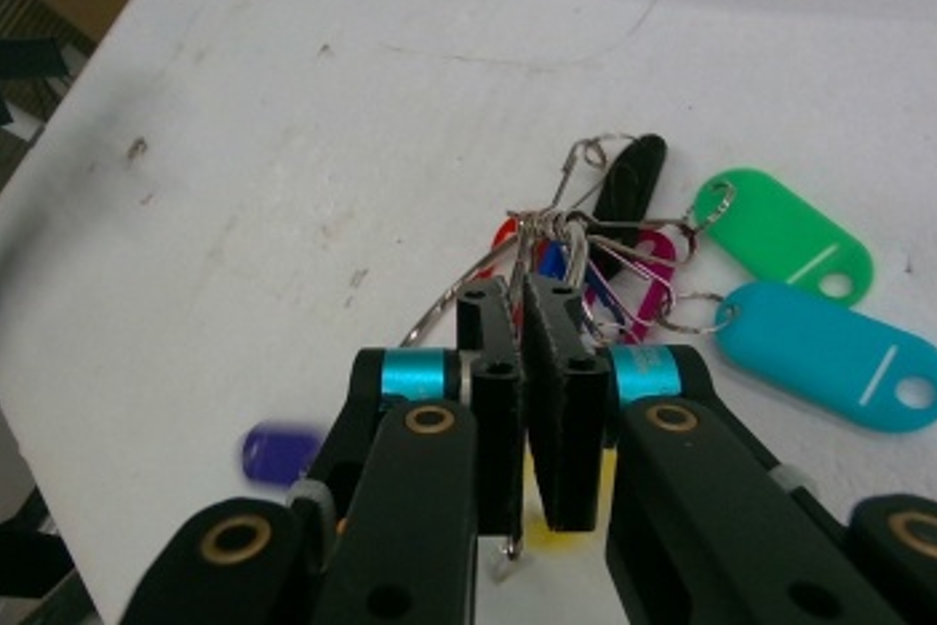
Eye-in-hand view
**I'm curious how wide the green tag @ (780,239) is.**
21 millimetres

**wondering how long the green tag @ (780,239) is**
46 millimetres

**Find the distance between the blue tag @ (820,351) and the camera.**
126 millimetres

